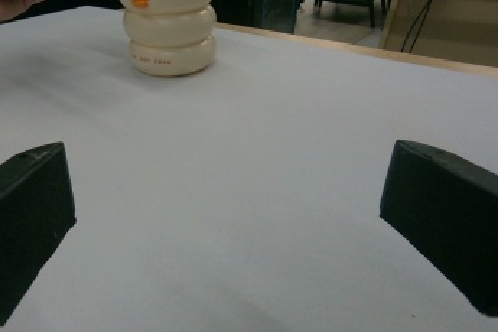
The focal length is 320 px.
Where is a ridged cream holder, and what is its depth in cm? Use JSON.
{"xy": [169, 13], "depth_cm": 30.8}
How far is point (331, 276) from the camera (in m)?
0.149
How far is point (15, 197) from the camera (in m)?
0.066
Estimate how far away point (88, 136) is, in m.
0.257
